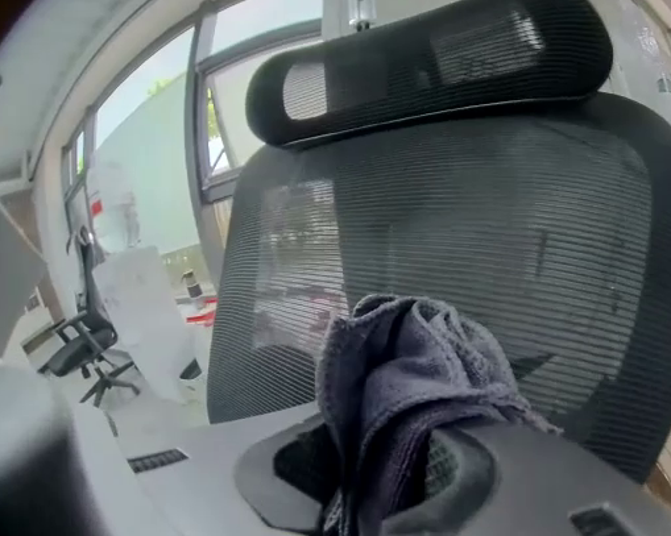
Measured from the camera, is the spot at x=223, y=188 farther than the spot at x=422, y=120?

yep

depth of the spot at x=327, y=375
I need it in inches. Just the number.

3.1

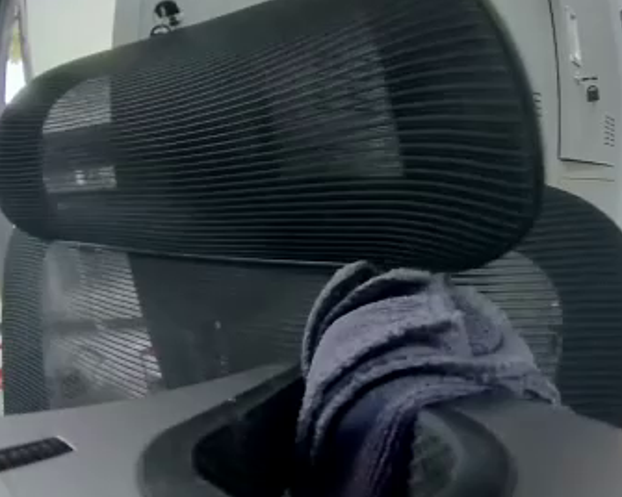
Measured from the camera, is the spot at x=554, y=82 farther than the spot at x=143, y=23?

yep

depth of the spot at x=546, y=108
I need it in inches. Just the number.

13.1

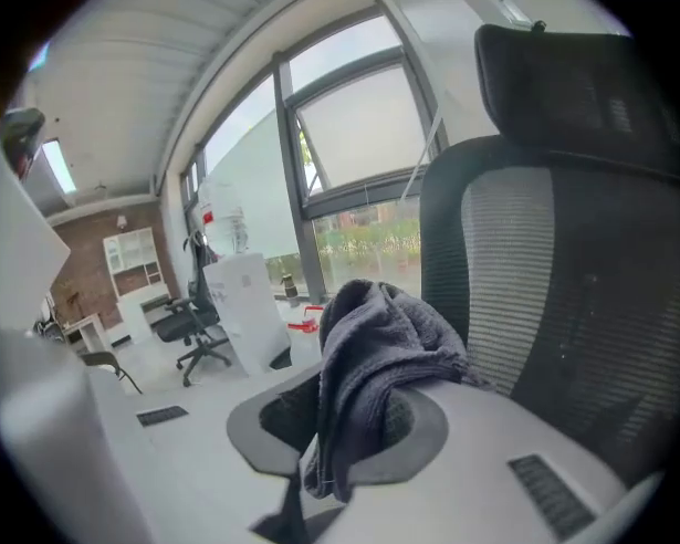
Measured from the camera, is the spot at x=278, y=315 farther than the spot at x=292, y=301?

nope

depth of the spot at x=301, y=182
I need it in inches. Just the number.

43.2

